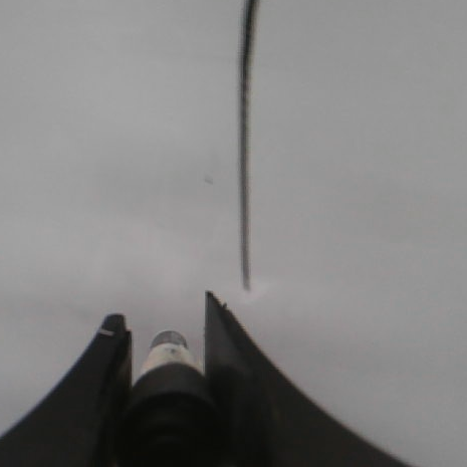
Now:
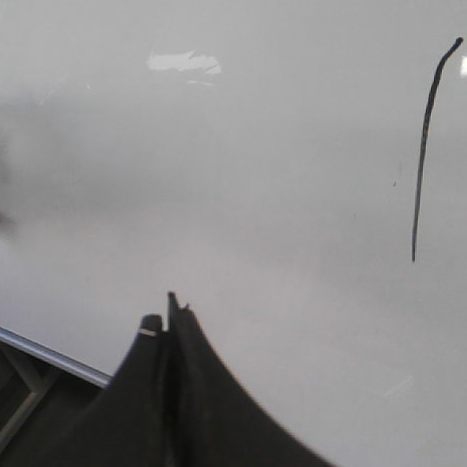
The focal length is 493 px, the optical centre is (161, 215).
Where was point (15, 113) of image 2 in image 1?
out of view
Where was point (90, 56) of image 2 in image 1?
out of view
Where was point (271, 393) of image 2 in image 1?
hidden
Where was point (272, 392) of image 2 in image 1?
hidden
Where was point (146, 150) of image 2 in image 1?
out of view
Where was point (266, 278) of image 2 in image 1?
[71, 308]
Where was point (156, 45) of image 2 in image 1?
out of view
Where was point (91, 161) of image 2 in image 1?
out of view
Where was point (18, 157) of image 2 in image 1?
out of view
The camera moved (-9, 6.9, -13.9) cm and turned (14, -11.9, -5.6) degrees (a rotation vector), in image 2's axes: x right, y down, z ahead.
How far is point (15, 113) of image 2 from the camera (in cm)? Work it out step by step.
Same point in image 1: out of view, so can't triangulate
Depth by eye ≈ 54.7 cm
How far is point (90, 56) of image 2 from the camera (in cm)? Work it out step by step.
Same point in image 1: out of view, so can't triangulate
Depth by eye ≈ 48.0 cm
